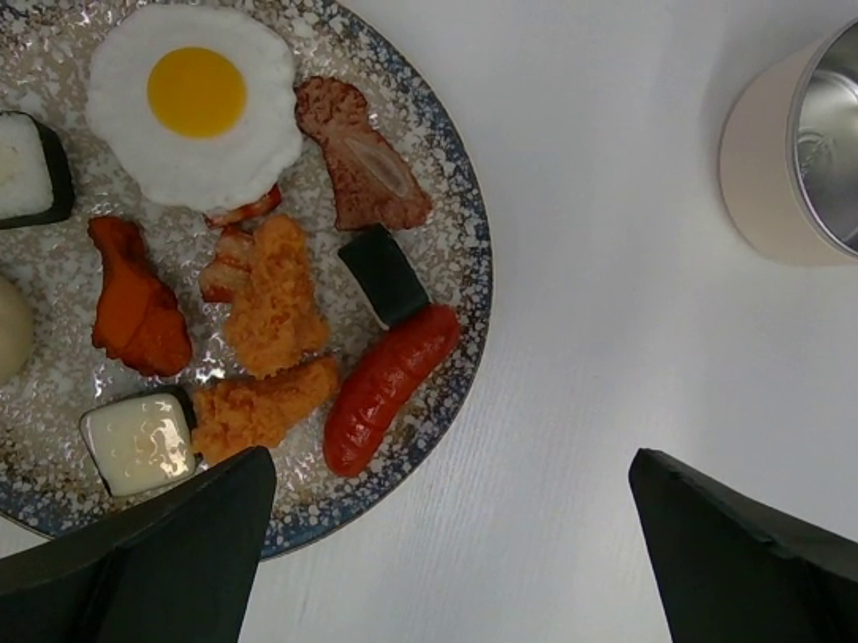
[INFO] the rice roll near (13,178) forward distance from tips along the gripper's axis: 5.5 inches
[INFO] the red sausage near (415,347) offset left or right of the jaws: Left: 0.8 inches
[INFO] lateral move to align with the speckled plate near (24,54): Left: 7.3 inches
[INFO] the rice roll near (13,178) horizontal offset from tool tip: Left: 7.1 inches
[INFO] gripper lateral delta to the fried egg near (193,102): Left: 4.5 inches
